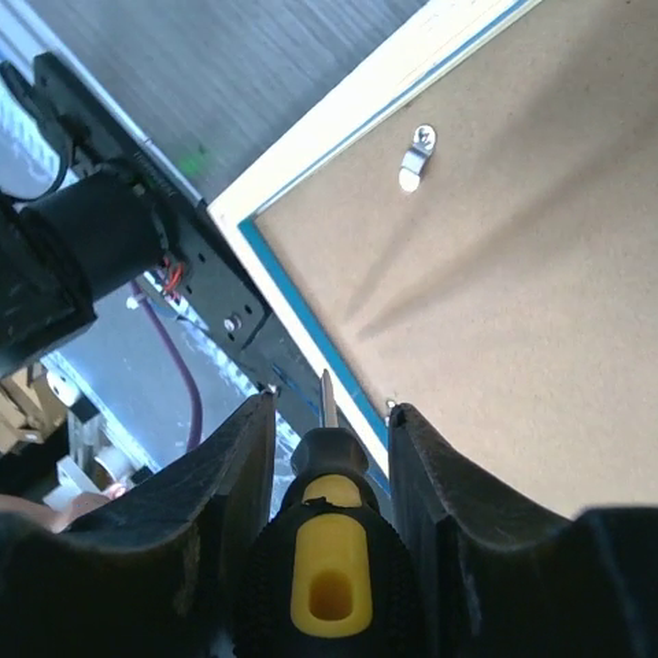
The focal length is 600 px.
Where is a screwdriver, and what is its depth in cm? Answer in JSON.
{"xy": [328, 595], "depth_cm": 8.7}
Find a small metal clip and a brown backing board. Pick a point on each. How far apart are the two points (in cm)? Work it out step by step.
Small metal clip: at (421, 150), depth ≈ 20.6 cm
Brown backing board: at (635, 298), depth ≈ 18.6 cm
Offset in the image plane ≈ 8.4 cm
Depth offset = 20.6 - 18.6 = 2.0 cm
Straight-line distance = √(offset in the image plane² + depth offset²) = √(8.4² + 2.0²) = 8.6 cm
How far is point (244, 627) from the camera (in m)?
0.087
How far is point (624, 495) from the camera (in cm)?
23.8
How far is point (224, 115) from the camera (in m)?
0.268
